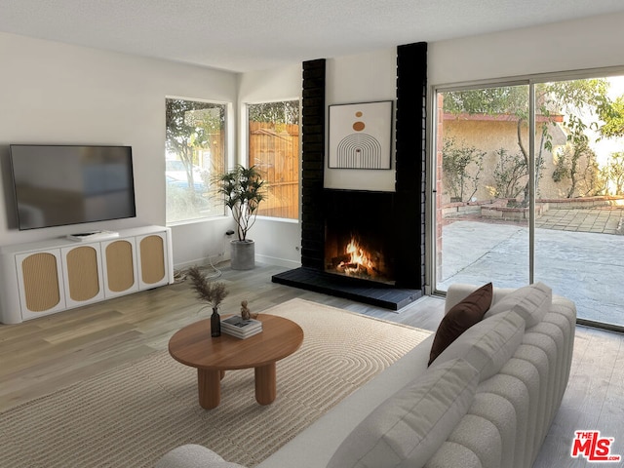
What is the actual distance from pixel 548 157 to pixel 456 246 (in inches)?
46.6

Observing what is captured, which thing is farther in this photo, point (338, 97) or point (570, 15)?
point (338, 97)

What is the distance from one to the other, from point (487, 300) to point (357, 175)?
3.07 metres

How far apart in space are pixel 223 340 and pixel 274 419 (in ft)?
1.69

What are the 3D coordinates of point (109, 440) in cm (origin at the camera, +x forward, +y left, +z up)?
(252, 103, -105)

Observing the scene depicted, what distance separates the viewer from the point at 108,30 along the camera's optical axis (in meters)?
4.22

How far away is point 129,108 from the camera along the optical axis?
17.3 feet

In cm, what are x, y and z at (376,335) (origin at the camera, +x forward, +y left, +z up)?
(389, -51, -80)

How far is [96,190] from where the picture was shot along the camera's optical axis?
4.96m

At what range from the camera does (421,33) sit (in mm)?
4336

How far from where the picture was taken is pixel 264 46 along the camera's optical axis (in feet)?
15.9

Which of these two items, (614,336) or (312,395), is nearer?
(312,395)

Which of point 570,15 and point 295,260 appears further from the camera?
point 295,260

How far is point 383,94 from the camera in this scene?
200 inches

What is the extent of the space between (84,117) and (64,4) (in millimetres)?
1569

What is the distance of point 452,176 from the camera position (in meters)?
4.84

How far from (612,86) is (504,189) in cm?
115

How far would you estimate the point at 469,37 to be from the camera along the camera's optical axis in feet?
14.7

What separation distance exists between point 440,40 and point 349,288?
2.54 metres

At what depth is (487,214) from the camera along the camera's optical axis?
15.1ft

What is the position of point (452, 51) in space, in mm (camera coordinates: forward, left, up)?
(4582, -1305, 1693)

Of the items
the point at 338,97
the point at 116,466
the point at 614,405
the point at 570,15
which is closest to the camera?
the point at 116,466

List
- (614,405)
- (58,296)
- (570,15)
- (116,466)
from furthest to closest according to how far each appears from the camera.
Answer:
(58,296), (570,15), (614,405), (116,466)
